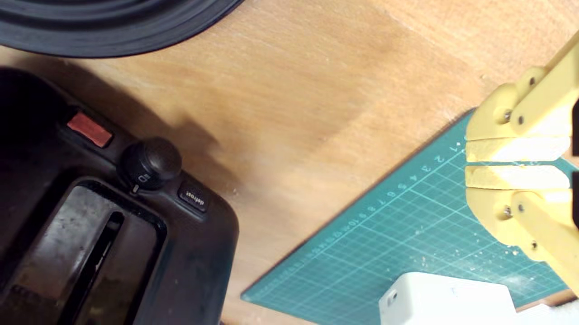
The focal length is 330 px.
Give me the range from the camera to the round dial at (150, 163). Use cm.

22.1

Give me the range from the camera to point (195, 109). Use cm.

26.8

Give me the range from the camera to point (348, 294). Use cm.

47.2

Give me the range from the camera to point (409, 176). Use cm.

29.4

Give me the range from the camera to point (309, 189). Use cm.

32.5

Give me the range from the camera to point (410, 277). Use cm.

40.6

